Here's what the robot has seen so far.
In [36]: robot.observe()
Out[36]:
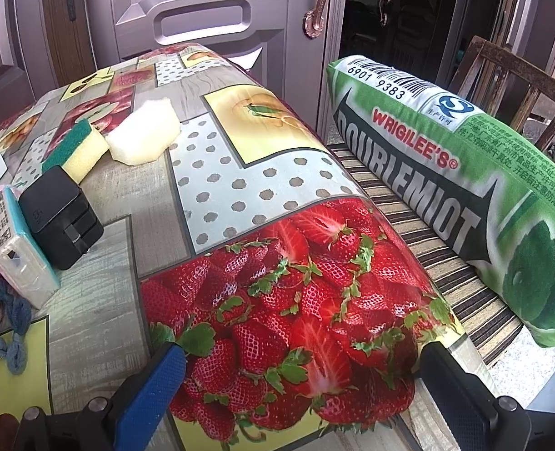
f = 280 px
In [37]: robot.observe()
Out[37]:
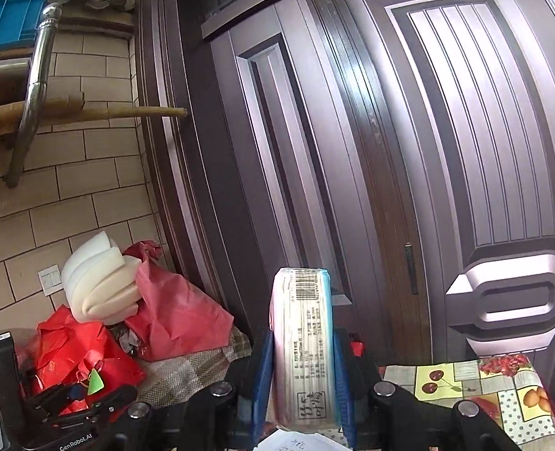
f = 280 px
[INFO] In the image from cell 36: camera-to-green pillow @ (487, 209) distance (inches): 11.2
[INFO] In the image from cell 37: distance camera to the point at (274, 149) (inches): 38.8
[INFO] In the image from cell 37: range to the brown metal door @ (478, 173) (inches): 25.8
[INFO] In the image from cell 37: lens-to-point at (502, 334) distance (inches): 25.9
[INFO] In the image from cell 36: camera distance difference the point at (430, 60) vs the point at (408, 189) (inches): 32.6
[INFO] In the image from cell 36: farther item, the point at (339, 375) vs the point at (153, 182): point at (153, 182)
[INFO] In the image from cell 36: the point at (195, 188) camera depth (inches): 7.3
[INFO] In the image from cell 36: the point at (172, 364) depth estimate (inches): 3.7
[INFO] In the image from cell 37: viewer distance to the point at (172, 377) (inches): 26.6
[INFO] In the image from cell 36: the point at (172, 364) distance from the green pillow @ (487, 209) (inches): 14.6
